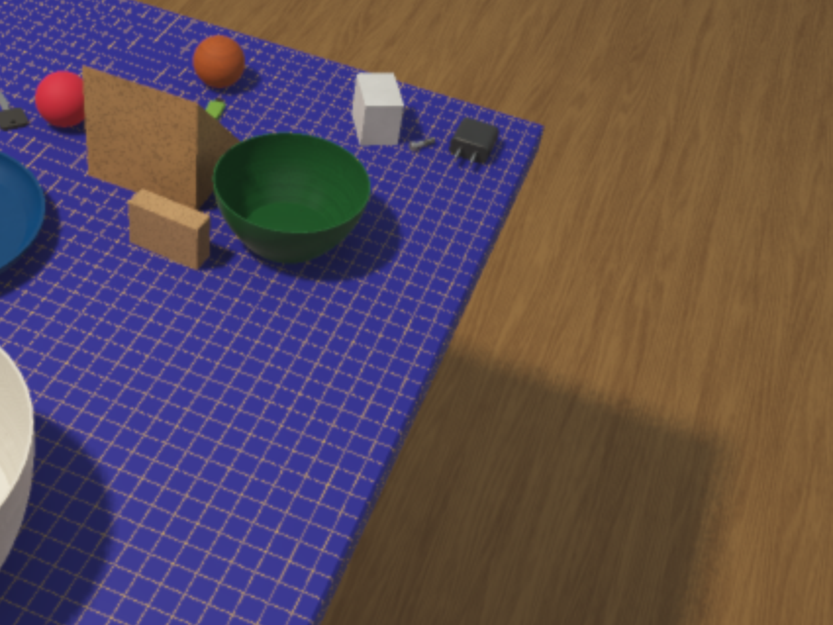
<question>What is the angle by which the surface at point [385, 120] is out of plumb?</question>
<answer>Roughly 0°.</answer>
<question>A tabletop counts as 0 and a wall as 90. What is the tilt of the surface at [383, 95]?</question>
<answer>Roughly 1°.</answer>
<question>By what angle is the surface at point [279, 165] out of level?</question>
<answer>Roughly 65°.</answer>
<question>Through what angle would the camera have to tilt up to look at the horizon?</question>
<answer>Roughly 45°.</answer>
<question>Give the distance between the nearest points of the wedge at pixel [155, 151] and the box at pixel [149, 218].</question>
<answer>Roughly 3.3 cm.</answer>
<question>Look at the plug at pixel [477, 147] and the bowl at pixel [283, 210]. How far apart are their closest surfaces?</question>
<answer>Roughly 10.7 cm.</answer>
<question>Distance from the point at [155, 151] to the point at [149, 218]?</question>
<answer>Roughly 5.8 cm.</answer>
